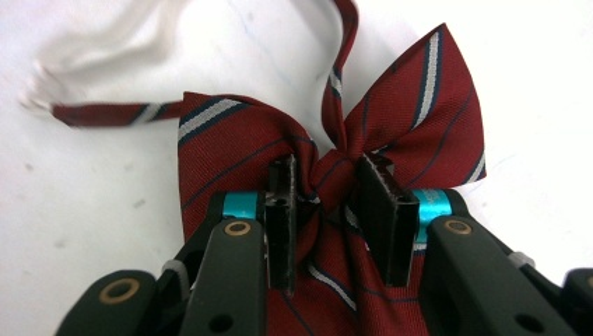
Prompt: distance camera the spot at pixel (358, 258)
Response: 89 mm

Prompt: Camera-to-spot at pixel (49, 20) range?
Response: 120 mm

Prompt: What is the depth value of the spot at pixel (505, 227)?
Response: 126 mm

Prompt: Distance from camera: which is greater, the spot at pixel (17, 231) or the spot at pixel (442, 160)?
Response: The spot at pixel (17, 231)

